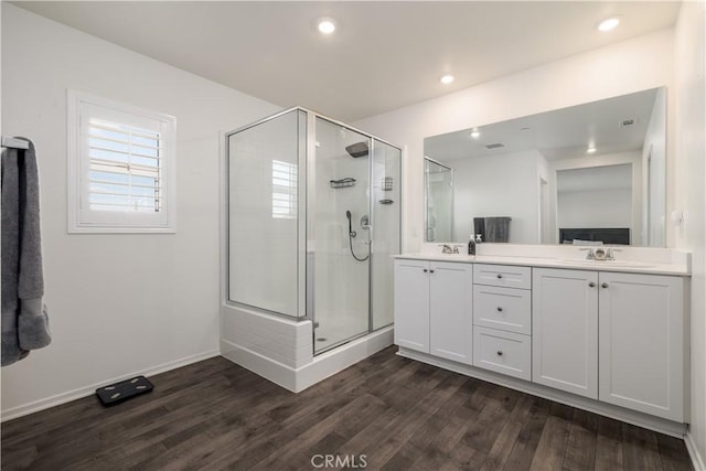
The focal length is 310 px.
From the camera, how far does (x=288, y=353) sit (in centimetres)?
231

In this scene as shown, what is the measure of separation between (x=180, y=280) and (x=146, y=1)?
2.00m

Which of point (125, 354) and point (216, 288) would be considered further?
point (216, 288)

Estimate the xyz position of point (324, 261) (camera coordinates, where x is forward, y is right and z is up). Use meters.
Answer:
(2.93, -0.26, -0.25)

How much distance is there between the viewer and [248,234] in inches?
112

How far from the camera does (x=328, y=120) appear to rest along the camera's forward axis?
2.68 meters

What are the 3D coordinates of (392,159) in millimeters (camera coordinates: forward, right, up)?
(3424, 430, 836)

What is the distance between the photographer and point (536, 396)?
2.16 m

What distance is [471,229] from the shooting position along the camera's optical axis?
2.94 metres

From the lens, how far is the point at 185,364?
2705 millimetres

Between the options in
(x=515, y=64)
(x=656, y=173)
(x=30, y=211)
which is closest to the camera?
(x=30, y=211)

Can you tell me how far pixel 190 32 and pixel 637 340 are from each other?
3448mm

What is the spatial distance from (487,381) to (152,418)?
7.59ft

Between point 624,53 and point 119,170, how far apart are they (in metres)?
3.78

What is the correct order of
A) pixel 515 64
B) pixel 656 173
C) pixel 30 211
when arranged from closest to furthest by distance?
1. pixel 30 211
2. pixel 656 173
3. pixel 515 64

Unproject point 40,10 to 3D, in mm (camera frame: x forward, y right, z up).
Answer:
(1973, -1979, 1424)

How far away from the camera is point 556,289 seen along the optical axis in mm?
2059

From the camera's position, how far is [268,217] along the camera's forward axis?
2703mm

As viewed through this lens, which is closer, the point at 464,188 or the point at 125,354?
the point at 125,354

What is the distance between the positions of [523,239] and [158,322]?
3132 millimetres

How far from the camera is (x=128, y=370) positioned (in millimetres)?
2398

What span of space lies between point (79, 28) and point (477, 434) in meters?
3.65

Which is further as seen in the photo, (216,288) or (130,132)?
(216,288)
